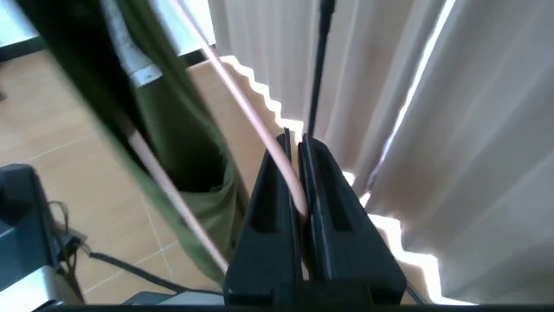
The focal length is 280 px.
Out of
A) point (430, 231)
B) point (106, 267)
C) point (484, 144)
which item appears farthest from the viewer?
point (106, 267)

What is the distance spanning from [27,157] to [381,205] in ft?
5.839

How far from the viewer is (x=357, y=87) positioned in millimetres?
761

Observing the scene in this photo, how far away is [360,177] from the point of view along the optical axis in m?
1.021

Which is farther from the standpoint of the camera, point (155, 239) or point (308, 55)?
point (155, 239)

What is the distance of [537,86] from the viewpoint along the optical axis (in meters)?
0.469

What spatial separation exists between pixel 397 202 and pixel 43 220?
2.946ft

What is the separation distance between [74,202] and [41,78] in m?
1.136

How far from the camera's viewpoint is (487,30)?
45.0cm

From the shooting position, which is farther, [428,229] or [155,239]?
[155,239]

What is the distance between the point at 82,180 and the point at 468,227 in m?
1.581

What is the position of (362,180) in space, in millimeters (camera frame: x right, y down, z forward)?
(317, 84, 1031)

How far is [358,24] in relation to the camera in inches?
26.15

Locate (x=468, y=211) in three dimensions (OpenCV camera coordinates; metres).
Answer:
(0.479, 0.132, 0.691)

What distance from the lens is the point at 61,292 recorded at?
349 mm

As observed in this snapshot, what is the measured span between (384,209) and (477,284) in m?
0.337

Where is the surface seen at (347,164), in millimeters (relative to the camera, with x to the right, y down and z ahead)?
(263, 24, 1028)

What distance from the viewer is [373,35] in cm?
64.3

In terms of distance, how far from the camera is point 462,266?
86.0 centimetres

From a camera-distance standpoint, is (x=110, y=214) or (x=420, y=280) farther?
(x=110, y=214)

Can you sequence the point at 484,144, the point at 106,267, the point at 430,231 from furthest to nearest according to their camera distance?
the point at 106,267 → the point at 430,231 → the point at 484,144

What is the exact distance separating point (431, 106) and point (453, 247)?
0.454 metres

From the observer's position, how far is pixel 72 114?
163.4 centimetres
